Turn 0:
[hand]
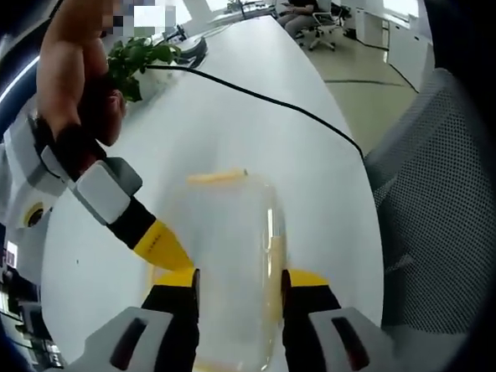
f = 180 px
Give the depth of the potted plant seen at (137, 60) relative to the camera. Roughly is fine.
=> 37 centimeters
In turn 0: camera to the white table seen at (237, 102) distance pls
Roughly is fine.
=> 34 centimeters
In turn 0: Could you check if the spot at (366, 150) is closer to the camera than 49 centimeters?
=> Nope
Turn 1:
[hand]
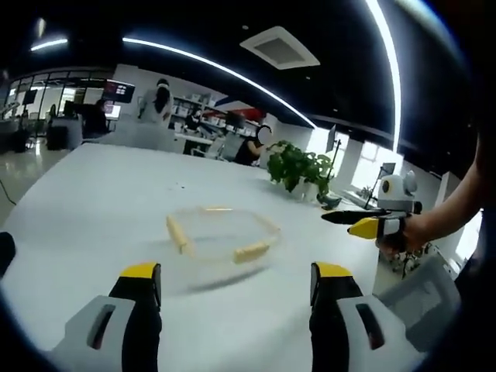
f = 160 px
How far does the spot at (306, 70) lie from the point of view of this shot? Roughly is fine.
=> 253 centimeters
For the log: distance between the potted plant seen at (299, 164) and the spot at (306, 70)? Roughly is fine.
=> 307 centimeters
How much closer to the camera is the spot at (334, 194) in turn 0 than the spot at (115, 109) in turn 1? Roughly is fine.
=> 192 centimeters
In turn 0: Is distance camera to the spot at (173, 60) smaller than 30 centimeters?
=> Nope
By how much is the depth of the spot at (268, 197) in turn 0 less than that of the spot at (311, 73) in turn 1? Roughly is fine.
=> 238 centimeters
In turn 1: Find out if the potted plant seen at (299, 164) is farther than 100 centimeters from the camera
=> Nope
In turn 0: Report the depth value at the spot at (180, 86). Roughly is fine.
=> 48 centimeters
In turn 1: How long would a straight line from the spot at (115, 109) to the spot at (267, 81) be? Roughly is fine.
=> 371 centimeters
